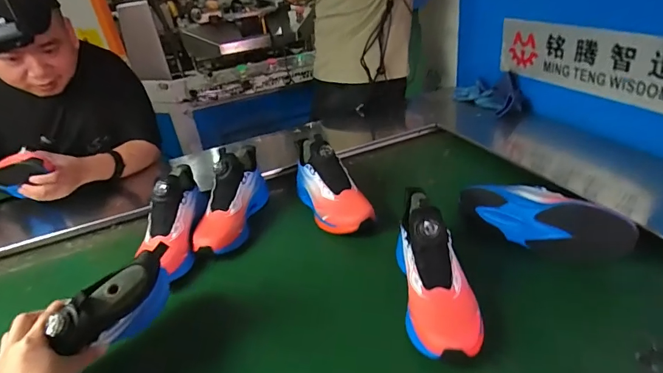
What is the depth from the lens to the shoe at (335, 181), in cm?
81.6
